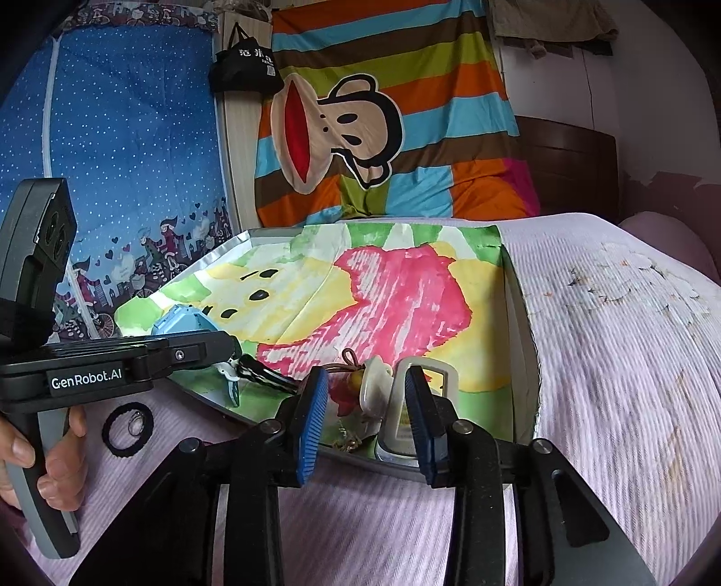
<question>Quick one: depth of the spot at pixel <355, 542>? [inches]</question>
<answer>3.5 inches.</answer>
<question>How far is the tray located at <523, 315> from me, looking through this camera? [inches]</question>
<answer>6.9 inches.</answer>
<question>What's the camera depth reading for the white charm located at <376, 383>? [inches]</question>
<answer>5.0 inches.</answer>
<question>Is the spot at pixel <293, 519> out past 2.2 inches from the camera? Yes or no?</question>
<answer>Yes.</answer>
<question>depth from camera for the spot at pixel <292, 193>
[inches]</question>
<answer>46.4 inches.</answer>
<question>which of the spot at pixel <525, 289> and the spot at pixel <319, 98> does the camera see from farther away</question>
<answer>The spot at pixel <319, 98>.</answer>
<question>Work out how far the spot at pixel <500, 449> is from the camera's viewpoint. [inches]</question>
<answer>2.6 inches.</answer>
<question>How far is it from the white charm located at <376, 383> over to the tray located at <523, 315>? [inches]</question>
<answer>4.9 inches.</answer>
